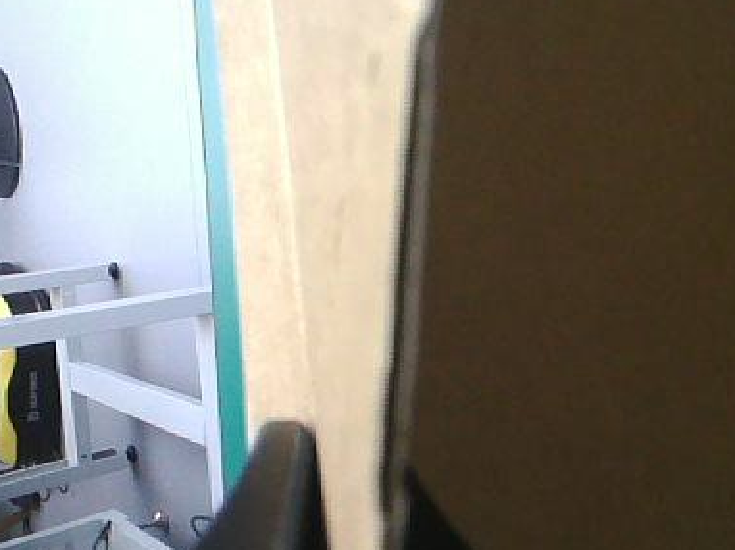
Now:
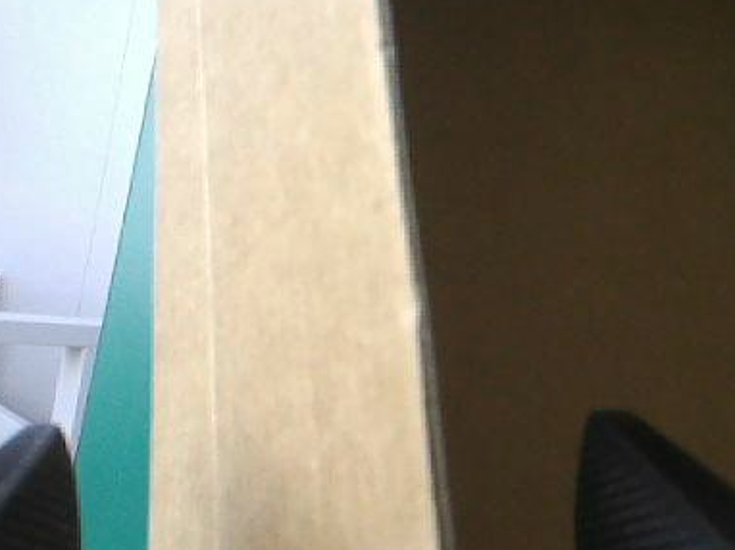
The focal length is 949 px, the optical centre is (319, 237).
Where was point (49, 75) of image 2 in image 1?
[115, 64]
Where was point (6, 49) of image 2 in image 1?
[70, 49]
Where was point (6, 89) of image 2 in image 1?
[80, 87]
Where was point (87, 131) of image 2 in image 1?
[164, 107]
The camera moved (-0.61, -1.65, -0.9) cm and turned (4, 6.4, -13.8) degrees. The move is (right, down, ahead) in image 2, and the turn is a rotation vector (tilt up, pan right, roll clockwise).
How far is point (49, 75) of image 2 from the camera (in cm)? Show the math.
Same point in image 1: (115, 64)
Lens distortion: small
Corrected for the turn = (115, 64) rotated by (-4, -6.4, 13.8) degrees = (46, 70)
Disparity in y = 70 - 75 = -5 px, too small to triangulate
Estimated depth ~ 272.9 cm
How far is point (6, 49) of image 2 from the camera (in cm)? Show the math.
Same point in image 1: (70, 49)
Lens distortion: small
Corrected for the turn = (70, 49) rotated by (-4, -6.4, 13.8) degrees = (4, 44)
Disparity in y = 44 - 49 = -5 px, too small to triangulate
Estimated depth ~ 296.4 cm
